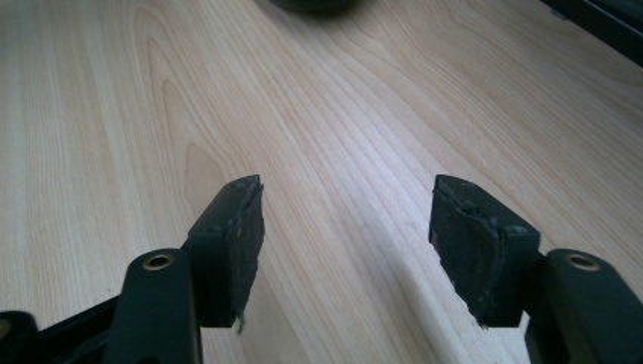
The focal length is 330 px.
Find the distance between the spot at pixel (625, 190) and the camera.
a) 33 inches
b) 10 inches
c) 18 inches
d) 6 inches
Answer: d
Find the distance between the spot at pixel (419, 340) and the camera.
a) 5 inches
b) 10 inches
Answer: a
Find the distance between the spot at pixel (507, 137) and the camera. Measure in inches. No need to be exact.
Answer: 6 inches
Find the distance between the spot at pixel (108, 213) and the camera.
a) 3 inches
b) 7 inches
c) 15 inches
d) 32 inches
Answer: b
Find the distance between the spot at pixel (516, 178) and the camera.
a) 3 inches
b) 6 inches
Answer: b
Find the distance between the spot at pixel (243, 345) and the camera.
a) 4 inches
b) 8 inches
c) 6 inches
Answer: c
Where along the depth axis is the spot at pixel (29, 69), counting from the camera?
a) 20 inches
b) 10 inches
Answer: b
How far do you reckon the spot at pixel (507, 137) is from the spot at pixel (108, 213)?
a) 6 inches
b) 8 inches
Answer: b
